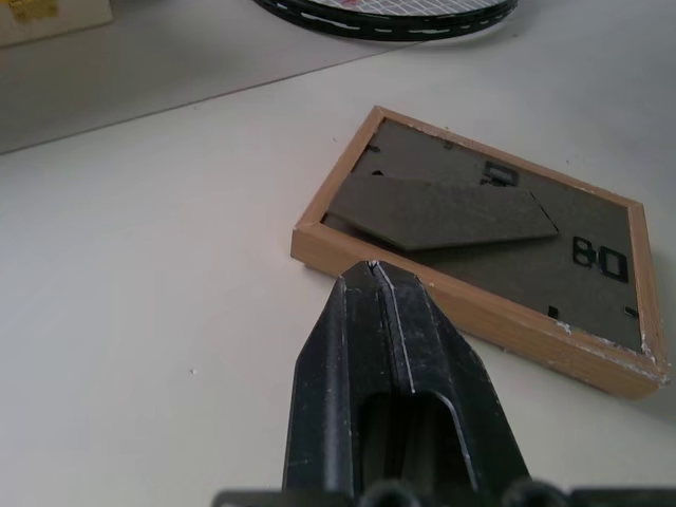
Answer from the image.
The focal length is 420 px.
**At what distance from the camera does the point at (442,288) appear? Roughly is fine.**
Approximately 7 in.

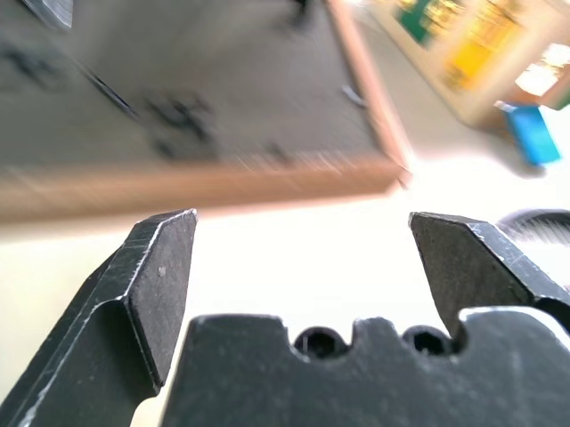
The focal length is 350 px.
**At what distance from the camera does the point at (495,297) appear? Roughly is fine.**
Approximately 3 in.

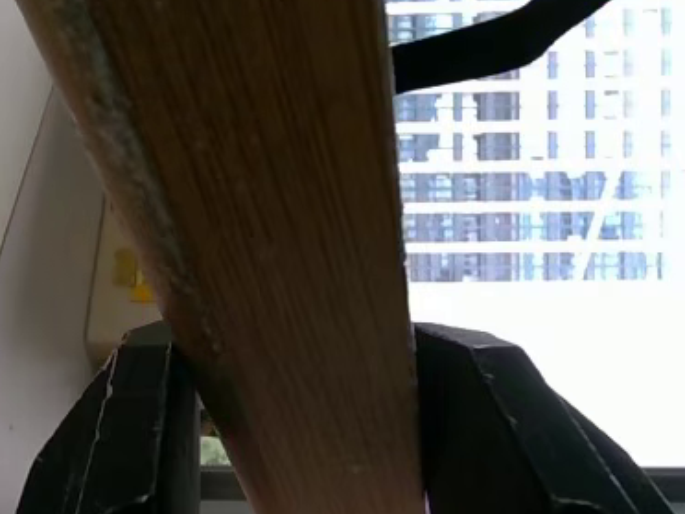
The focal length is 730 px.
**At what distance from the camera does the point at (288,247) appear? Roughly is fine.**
Approximately 3 in.

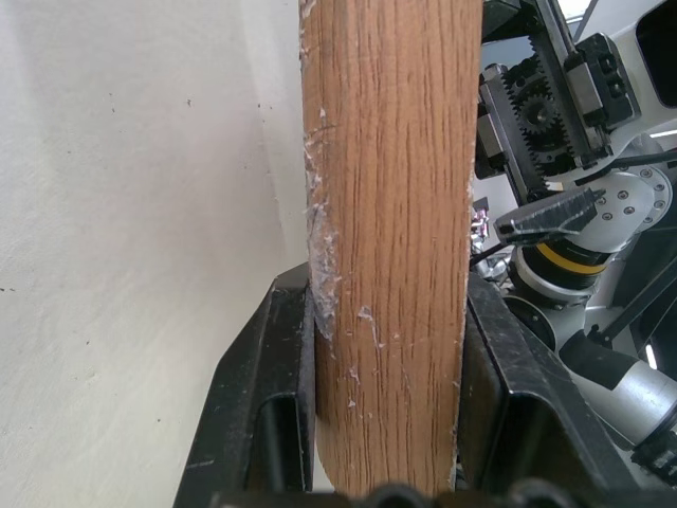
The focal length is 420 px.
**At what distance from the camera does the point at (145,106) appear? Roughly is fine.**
Approximately 5 in.

